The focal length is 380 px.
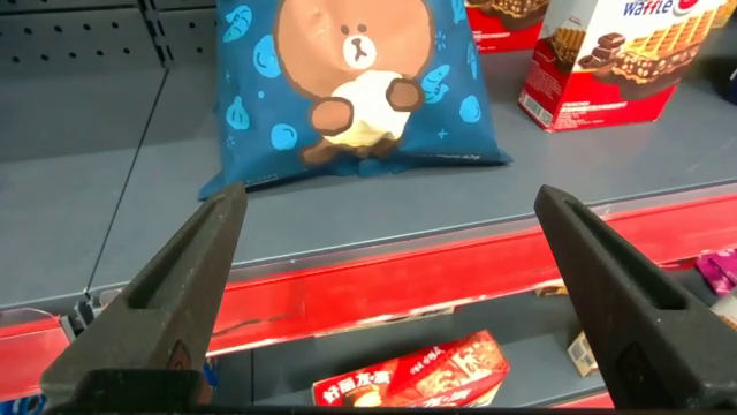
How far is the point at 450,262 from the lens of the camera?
0.743 feet

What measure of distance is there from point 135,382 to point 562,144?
0.312 metres

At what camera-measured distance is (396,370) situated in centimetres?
48.7

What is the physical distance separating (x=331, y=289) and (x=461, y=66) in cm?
15.5

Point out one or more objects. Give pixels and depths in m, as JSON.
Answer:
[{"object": "blue chip bag", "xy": [358, 80], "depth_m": 0.216}, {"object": "red waffle box", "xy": [605, 63], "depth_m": 0.273}]

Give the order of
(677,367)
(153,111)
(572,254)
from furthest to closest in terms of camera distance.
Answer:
(153,111)
(572,254)
(677,367)

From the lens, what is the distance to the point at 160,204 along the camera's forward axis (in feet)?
0.805

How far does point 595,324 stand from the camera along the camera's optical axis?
0.089 m

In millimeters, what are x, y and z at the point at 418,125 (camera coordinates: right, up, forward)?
(31, 50, 229)

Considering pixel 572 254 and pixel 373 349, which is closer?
pixel 572 254

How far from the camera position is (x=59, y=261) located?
211 millimetres

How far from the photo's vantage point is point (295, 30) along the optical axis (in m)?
0.207

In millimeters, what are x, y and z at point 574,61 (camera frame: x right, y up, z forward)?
(149, 106, 269)

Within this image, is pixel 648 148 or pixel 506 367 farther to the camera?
pixel 506 367

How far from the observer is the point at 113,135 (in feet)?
1.006

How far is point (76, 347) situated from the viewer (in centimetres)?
6.5

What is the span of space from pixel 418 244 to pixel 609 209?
0.415ft

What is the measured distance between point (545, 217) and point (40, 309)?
244 mm
